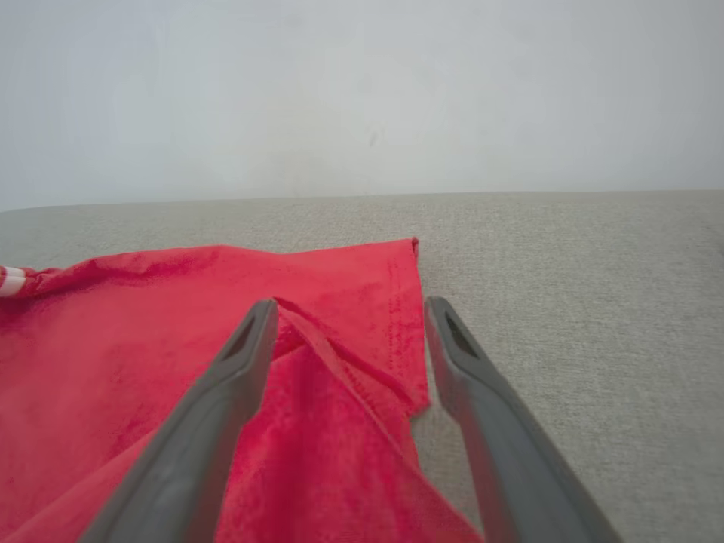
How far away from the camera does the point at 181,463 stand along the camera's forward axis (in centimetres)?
6.1

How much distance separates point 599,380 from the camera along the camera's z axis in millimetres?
163

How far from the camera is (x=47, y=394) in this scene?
0.180 m

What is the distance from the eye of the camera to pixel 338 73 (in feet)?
1.454

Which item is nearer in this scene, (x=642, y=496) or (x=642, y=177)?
(x=642, y=496)

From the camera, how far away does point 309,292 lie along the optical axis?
0.749ft

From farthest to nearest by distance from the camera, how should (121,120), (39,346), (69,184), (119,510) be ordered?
(69,184), (121,120), (39,346), (119,510)

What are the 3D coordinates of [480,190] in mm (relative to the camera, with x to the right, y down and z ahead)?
(154, -105, 484)

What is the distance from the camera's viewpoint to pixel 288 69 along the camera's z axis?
0.453 metres

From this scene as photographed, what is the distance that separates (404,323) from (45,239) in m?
0.421

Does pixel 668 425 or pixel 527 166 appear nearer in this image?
pixel 668 425

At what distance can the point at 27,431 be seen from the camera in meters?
0.162

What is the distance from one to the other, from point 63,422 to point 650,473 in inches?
9.97

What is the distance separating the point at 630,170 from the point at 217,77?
1.673ft

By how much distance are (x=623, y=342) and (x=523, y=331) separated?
47 millimetres

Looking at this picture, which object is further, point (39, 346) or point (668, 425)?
point (39, 346)

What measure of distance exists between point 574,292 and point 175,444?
0.704 ft

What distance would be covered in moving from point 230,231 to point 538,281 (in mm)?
259

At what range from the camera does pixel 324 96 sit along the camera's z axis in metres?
0.462

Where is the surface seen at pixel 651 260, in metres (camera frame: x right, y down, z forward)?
(0.179, -0.007, 0.224)

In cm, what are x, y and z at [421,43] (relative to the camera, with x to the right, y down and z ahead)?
(6.4, -24.3, 40.8)

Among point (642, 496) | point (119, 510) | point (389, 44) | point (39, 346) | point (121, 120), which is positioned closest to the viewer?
point (119, 510)

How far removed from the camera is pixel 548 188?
0.461m
